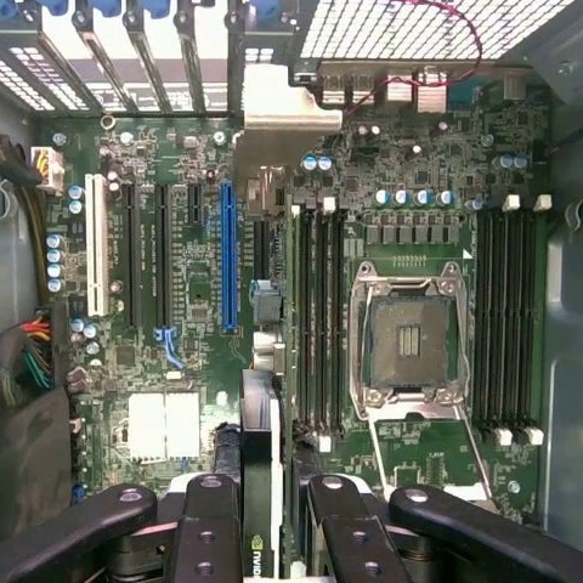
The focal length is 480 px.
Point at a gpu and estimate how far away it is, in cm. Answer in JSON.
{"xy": [260, 419], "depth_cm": 13.5}
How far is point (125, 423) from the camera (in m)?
0.31
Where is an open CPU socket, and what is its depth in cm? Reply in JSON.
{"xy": [407, 339], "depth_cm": 30.8}
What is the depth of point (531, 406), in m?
0.31
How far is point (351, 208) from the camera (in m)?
0.30
